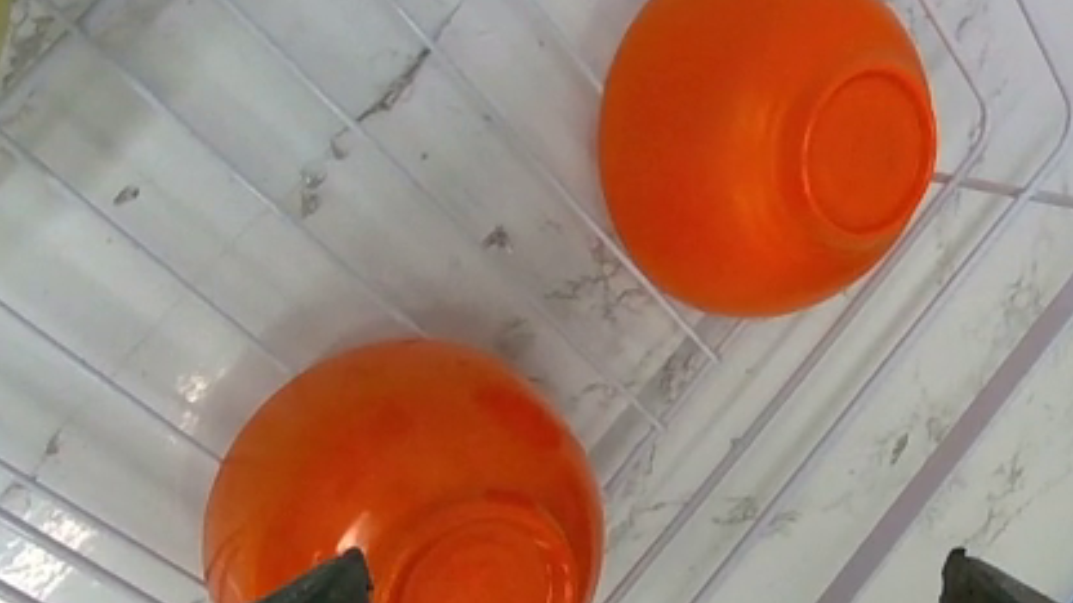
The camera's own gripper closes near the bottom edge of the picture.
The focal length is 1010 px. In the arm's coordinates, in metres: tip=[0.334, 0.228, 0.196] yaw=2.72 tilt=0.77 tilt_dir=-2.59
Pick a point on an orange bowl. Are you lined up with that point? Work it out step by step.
Orange bowl: pixel (767, 124)
Going straight down, the gripper lands at: (423, 423)
Error right in the picture ≈ 0.093 m
Error up in the picture ≈ 0.072 m
Picture right, in the arm's axes = (cos(yaw), sin(yaw)) = (cos(2.72), sin(2.72)) = (-0.912, 0.409)
Picture up, in the arm's axes = (-sin(yaw), cos(yaw)) = (-0.409, -0.912)
Move = error right × picture right + error up × picture up = 0.093 × (-0.912, 0.409) + 0.072 × (-0.409, -0.912) = (-0.114, -0.028) m
New position = tip + move = (0.334, 0.228) + (-0.114, -0.028) = (0.220, 0.200) m
Length of the move = √((-0.114)² + (-0.028)²) = 0.117 m
Lined up (within 0.02 m)? 0.117 ≥ 0.02, so no
